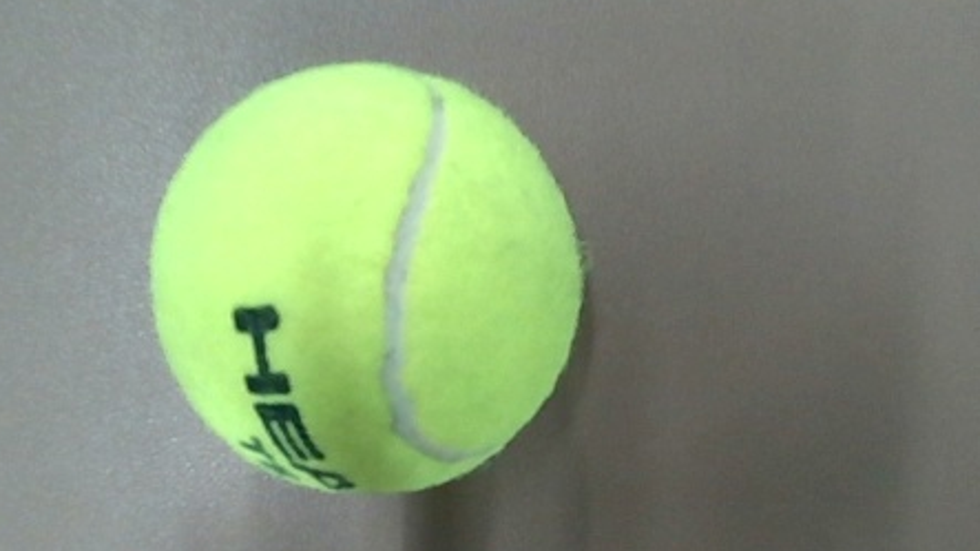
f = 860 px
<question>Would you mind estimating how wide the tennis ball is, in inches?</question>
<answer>2.5 in or so.</answer>
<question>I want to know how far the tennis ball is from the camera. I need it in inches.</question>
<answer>4.2 in from the camera.</answer>
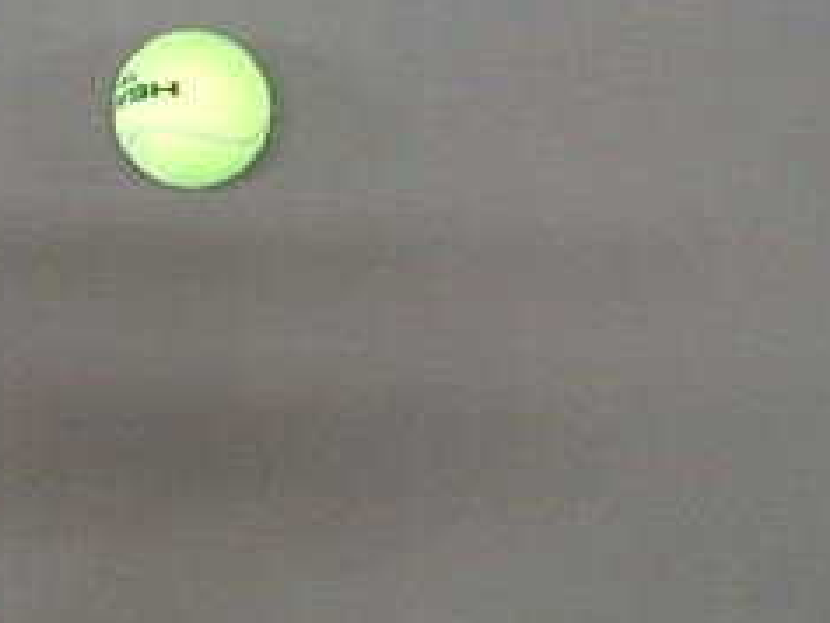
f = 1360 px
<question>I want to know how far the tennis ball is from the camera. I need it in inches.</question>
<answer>21.4 in from the camera.</answer>
